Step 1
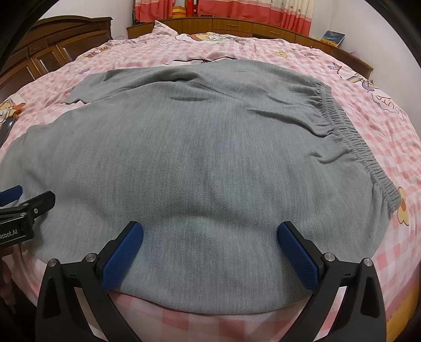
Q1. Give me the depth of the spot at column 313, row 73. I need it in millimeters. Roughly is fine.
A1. 323 mm

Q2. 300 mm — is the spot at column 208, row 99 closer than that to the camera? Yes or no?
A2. yes

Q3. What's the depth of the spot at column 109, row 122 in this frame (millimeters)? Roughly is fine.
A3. 122 mm

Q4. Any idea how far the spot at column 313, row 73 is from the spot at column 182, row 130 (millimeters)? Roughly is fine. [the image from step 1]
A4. 456 mm

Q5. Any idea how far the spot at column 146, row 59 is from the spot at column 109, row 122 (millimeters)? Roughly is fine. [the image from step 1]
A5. 371 mm

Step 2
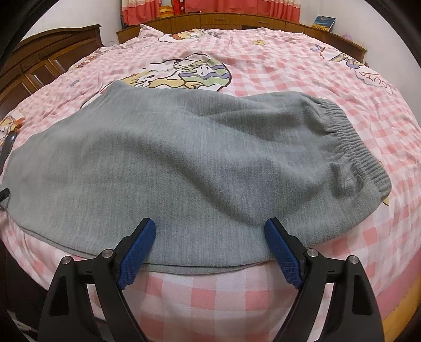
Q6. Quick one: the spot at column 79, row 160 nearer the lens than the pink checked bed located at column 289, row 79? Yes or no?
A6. yes

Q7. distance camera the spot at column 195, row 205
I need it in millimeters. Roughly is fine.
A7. 109 mm

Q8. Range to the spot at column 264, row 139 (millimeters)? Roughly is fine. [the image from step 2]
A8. 129 mm

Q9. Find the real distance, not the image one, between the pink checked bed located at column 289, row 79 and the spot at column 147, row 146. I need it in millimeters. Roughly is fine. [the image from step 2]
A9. 254 mm

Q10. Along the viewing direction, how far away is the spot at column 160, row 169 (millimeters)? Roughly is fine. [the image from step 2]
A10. 117 mm

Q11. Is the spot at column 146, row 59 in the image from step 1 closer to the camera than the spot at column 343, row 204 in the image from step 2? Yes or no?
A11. no

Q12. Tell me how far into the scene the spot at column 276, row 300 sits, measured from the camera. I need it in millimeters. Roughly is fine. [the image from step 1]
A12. 73 mm

